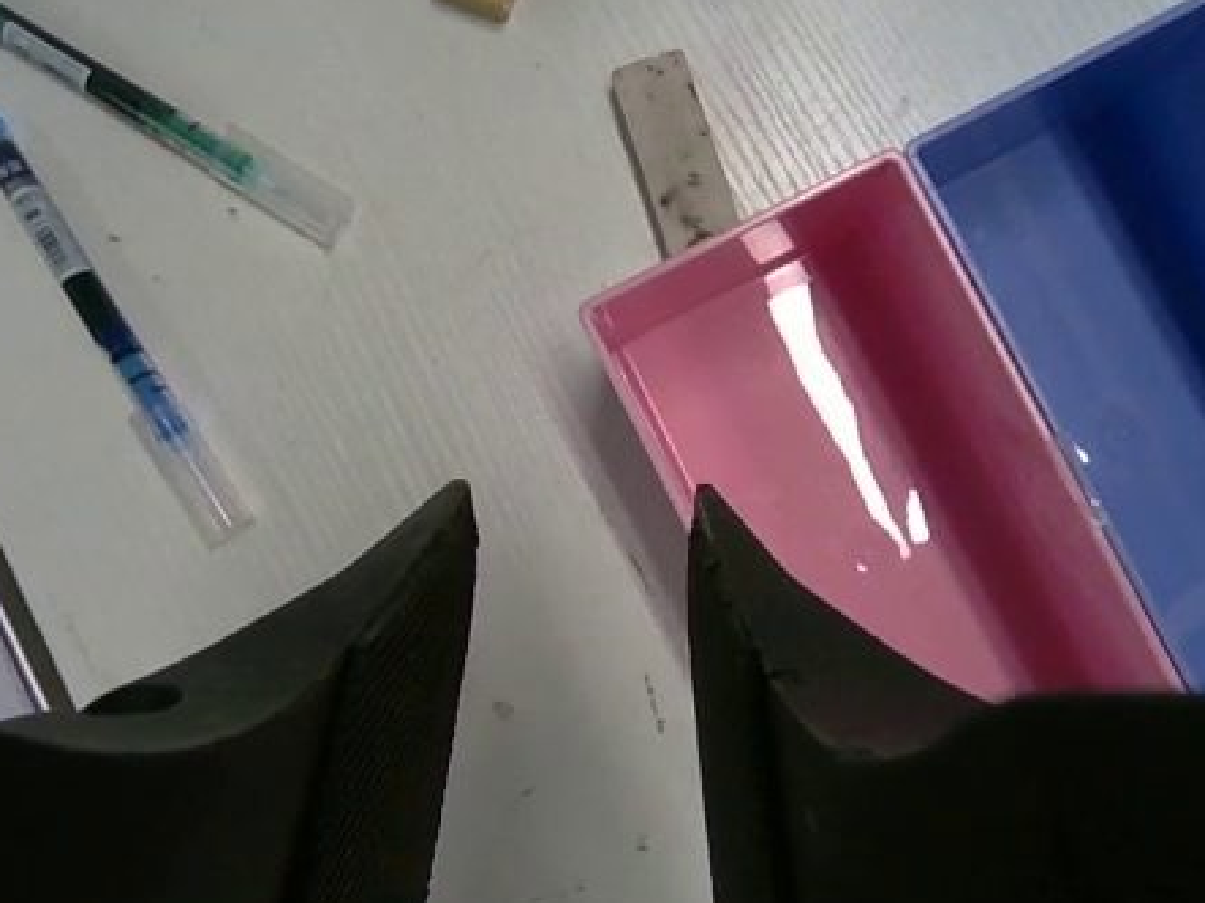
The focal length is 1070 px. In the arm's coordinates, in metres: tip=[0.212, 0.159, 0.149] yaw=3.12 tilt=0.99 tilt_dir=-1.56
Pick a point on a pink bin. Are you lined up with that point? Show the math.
Pink bin: pixel (814, 368)
Spot straight below the gripper: (628, 505)
Offset right in the image ≈ 0.050 m
Offset up in the image ≈ 0.036 m
Image right, in the arm's axes = (cos(yaw), sin(yaw)) = (cos(3.12), sin(3.12)) = (-1.000, 0.022)
Image up, in the arm's axes = (-sin(yaw), cos(yaw)) = (-0.022, -1.000)
Move = offset right × image right + offset up × image up = 0.050 × (-1.000, 0.022) + 0.036 × (-0.022, -1.000) = (-0.051, -0.035) m
Target = tip + move = (0.212, 0.159) + (-0.051, -0.035) = (0.161, 0.124) m
Distance to move = √((-0.051)² + (-0.035)²) = 0.062 m
Lined up (within 0.02 m)? 0.062 ≥ 0.02, so no
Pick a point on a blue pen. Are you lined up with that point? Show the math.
Blue pen: pixel (167, 431)
Spot straight below the gripper: (628, 505)
Offset right in the image ≈ -0.127 m
Offset up in the image ≈ 0.019 m
Image right, in the arm's axes = (cos(yaw), sin(yaw)) = (cos(3.12), sin(3.12)) = (-1.000, 0.022)
Image up, in the arm's axes = (-sin(yaw), cos(yaw)) = (-0.022, -1.000)
Move = offset right × image right + offset up × image up = -0.127 × (-1.000, 0.022) + 0.019 × (-0.022, -1.000) = (0.127, -0.022) m
Target = tip + move = (0.212, 0.159) + (0.127, -0.022) = (0.339, 0.137) m
Distance to move = √(0.127² + (-0.022)²) = 0.129 m
Lined up (within 0.02 m)? 0.129 ≥ 0.02, so no
